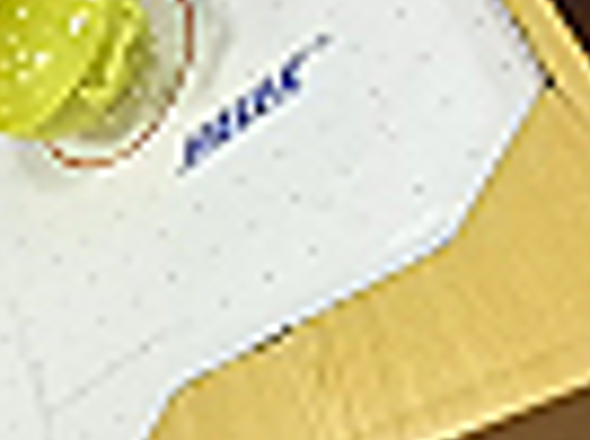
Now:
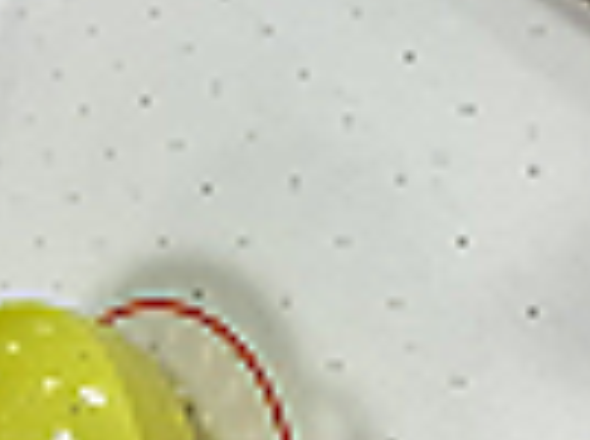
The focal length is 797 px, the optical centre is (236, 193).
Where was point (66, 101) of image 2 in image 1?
out of view
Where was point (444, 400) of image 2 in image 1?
[267, 14]
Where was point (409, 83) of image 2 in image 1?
out of view
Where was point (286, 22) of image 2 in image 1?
out of view
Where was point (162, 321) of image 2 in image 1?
out of view
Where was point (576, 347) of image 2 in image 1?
out of view
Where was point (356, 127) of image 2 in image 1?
out of view
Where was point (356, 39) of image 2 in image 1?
out of view
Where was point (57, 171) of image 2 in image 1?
out of view
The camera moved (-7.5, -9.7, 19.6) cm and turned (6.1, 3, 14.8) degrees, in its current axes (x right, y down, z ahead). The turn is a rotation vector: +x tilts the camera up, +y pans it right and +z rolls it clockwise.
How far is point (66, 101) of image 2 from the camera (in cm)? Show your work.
In image 1: out of view, so can't triangulate
Depth ≈ 32.7 cm
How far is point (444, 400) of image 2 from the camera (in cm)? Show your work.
In image 1: (267, 14)
Lens distortion: small
Without the rotation = (267, 14) rotated by (-6.1, -3, -14.8) degrees = (190, 104)
Shift in y = 104 - 400 = -296 px
Pixels from centre = 104 - 193 = -89 px
Depth = (focal length * move down - pixels from centre * move ahead) / shift = (797 * (-9.7) - (-89) * 19.6) / (-296) = (-7730.9 - (-1744.4)) / (-296) = -5986.5 / (-296) = 20.2 cm
